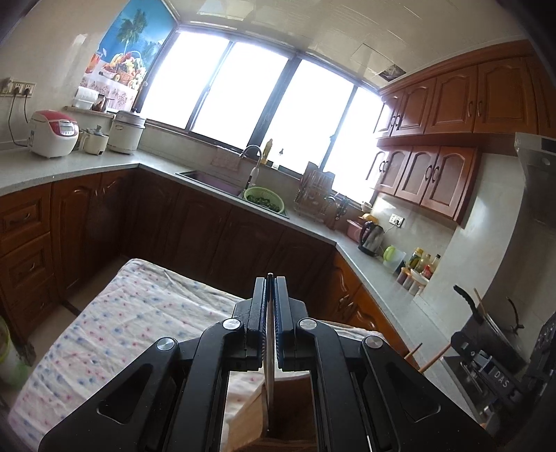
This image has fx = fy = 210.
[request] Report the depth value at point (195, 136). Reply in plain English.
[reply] The distance between the lens and point (195, 136) is 1.80 meters.
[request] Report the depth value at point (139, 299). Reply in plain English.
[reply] The distance between the lens and point (139, 299) is 0.36 meters.
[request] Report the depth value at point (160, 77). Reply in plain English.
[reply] The distance between the lens and point (160, 77) is 1.61 meters.
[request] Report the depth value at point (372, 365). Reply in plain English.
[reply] The distance between the lens and point (372, 365) is 0.05 meters.
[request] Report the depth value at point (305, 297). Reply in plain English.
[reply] The distance between the lens and point (305, 297) is 1.44 meters.
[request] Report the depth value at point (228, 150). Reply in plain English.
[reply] The distance between the lens and point (228, 150) is 1.70 meters.
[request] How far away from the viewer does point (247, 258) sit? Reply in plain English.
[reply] The depth of point (247, 258) is 1.38 meters.
